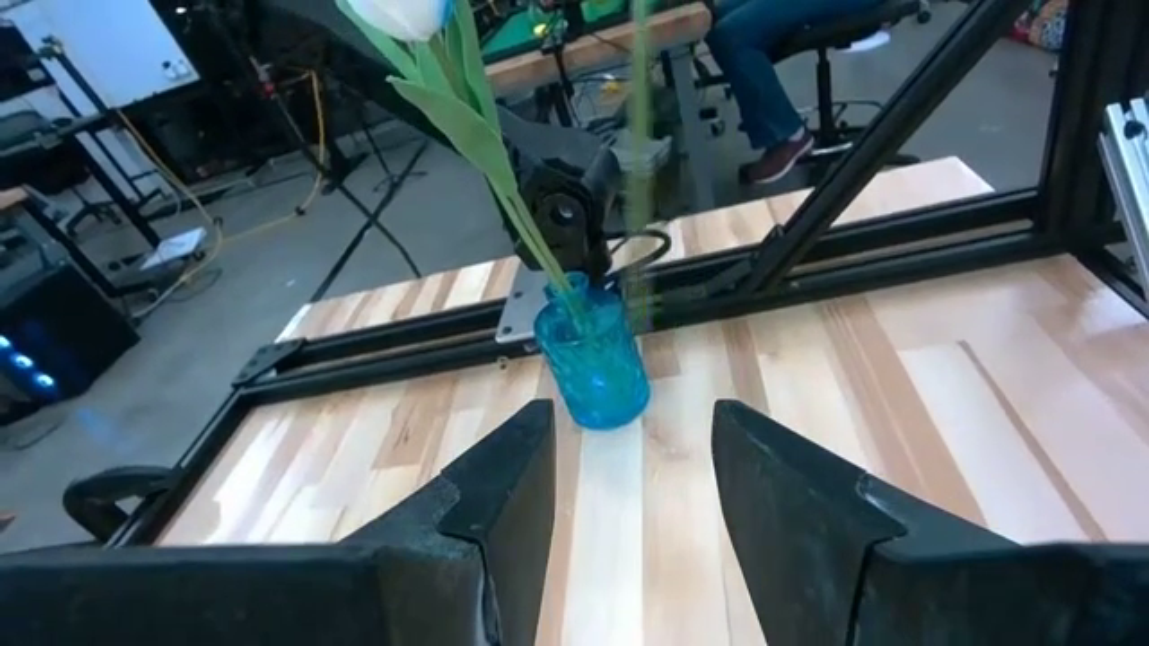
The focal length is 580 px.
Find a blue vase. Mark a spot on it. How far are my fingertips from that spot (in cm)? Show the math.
Where the fingertips would meet: at (634, 430), depth ≈ 11.0 cm
Blue vase: at (584, 338), depth ≈ 39.1 cm
Forward = object depth − fingertip depth = 39.1 − 11.0 = 28.1 cm
Right of the fingertips ≈ -0.8 cm
Down from the fingertips ≈ -1.3 cm
Straight-line distance = √(forward² + right² + down²) = √(28.1² + (-0.8)² + (-1.3)²) = 28.1 cm
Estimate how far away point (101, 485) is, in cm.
48.1
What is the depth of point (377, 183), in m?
4.072
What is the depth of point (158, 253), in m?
3.701
